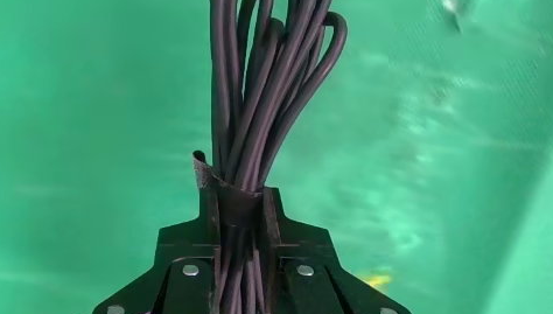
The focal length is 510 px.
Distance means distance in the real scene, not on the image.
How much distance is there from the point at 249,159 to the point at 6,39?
4.62 inches

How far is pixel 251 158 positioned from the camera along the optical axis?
151mm

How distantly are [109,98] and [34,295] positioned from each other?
0.309ft

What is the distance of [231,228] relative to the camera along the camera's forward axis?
0.506 ft

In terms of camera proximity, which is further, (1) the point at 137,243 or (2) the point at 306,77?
(1) the point at 137,243

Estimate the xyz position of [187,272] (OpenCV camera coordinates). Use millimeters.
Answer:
(-21, 27, 116)

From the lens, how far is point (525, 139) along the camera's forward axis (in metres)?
0.211

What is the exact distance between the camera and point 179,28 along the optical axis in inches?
7.74

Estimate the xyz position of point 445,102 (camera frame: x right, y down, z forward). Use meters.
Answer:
(0.064, -0.021, 0.207)

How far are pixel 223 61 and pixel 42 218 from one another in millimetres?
114

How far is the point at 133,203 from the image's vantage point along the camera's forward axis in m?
0.206

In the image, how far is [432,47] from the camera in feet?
0.667

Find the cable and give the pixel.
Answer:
(272,50)

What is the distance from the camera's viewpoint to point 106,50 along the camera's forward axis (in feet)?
0.644

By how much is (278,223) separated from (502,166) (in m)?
0.112

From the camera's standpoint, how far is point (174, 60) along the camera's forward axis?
0.198m
